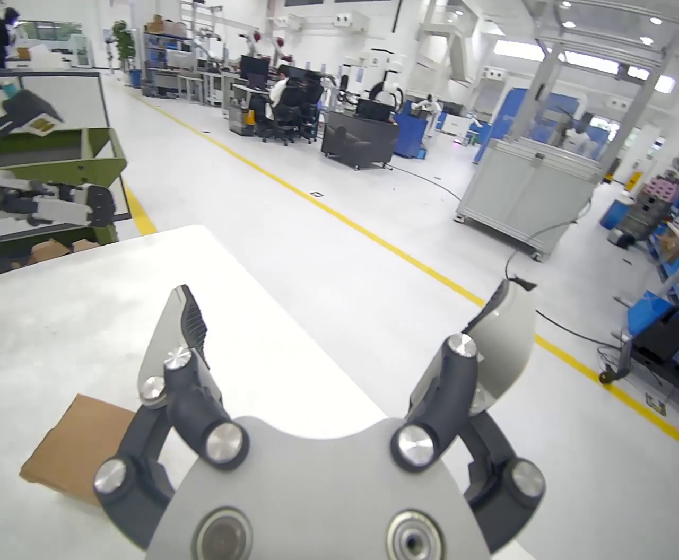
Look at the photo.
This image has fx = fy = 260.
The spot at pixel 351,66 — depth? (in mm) About 3745 mm.
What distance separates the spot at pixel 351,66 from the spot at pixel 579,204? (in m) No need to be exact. It's about 3.52 m.
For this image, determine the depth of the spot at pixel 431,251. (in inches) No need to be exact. Roughly 86 in from the viewpoint.
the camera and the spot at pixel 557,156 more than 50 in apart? yes
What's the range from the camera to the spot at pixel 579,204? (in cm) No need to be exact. Close to 209 cm.
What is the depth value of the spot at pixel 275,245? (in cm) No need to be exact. The camera is 182 cm from the spot at pixel 275,245.
